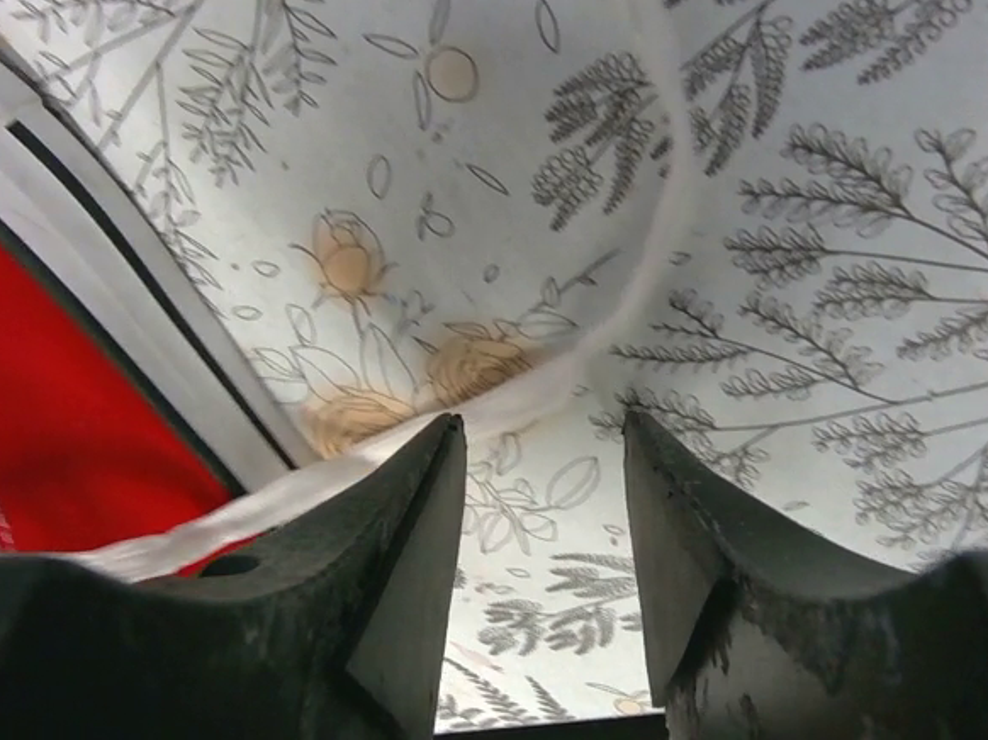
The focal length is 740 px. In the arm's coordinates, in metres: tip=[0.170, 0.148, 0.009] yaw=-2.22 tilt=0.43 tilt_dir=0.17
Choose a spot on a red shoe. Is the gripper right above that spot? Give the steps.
Red shoe: pixel (34, 362)
Spot straight below the gripper: (556, 407)
Error right in the picture ≈ -0.095 m
Error up in the picture ≈ 0.017 m
Picture right, in the arm's axes = (cos(yaw), sin(yaw)) = (cos(-2.22), sin(-2.22)) = (-0.605, -0.797)
Picture up, in the arm's axes = (-sin(yaw), cos(yaw)) = (0.797, -0.605)
Move = error right · picture right + error up · picture up = -0.095 · (-0.605, -0.797) + 0.017 · (0.797, -0.605) = (0.071, 0.065) m
Goal = tip + move = (0.170, 0.148) + (0.071, 0.065) = (0.241, 0.213) m
Distance to move = √(0.071² + 0.065²) = 0.096 m
Lined up (within 0.02 m)? 0.096 ≥ 0.02, so no
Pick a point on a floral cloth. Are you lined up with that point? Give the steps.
Floral cloth: pixel (939, 348)
Spot straight below the gripper: (556, 407)
Error right in the picture ≈ 0.067 m
Error up in the picture ≈ 0.029 m
Picture right, in the arm's axes = (cos(yaw), sin(yaw)) = (cos(-2.22), sin(-2.22)) = (-0.605, -0.797)
Picture up, in the arm's axes = (-sin(yaw), cos(yaw)) = (0.797, -0.605)
Move = error right · picture right + error up · picture up = 0.067 · (-0.605, -0.797) + 0.029 · (0.797, -0.605) = (-0.017, -0.071) m
Goal = tip + move = (0.170, 0.148) + (-0.017, -0.071) = (0.153, 0.077) m
Distance to move = √((-0.017)² + (-0.071)²) = 0.073 m
Lined up (within 0.02 m)? 0.073 ≥ 0.02, so no
